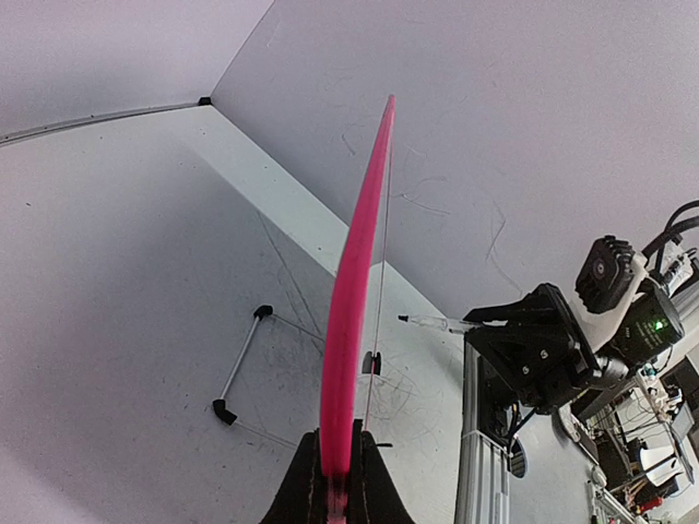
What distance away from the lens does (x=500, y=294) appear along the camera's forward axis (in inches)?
27.75

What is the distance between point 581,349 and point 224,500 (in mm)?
312

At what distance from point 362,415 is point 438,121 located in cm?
50.6

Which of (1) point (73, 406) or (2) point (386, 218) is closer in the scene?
(1) point (73, 406)

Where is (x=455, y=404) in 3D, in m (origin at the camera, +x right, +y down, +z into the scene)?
(0.186, 0.240, 0.546)

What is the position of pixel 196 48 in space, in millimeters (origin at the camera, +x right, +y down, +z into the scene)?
(-263, -377, 573)

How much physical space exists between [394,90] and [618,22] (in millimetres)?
461

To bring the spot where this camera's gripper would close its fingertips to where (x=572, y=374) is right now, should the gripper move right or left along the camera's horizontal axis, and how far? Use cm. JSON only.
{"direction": "right", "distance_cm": 18.0}

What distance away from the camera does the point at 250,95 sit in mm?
714

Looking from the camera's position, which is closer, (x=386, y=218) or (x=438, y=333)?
(x=438, y=333)

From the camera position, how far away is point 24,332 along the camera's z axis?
226 millimetres

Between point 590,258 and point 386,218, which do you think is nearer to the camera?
point 590,258

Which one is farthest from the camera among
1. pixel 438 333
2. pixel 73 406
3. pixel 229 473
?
pixel 438 333

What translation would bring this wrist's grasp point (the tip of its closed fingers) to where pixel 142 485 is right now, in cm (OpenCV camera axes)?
(-15.0, 12.3, 12.4)

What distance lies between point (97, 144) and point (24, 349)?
318 millimetres

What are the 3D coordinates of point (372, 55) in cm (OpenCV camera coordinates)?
(6.1, -36.9, 61.8)

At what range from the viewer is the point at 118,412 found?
0.245 m

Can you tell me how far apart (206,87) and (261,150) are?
7.40 inches

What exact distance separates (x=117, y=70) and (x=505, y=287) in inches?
31.47

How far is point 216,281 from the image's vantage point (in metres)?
0.417

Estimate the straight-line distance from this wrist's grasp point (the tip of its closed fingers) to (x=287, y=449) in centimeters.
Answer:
27.3

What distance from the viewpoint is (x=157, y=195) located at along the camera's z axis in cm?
44.3

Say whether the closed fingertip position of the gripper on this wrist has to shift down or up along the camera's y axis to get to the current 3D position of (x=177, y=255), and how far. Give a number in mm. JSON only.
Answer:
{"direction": "up", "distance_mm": 51}

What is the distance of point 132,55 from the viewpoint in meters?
0.455

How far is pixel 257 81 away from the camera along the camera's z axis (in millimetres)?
699

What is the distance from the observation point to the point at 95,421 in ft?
0.743

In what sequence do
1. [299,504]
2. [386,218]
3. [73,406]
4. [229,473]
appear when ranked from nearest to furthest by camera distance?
[299,504] → [73,406] → [229,473] → [386,218]
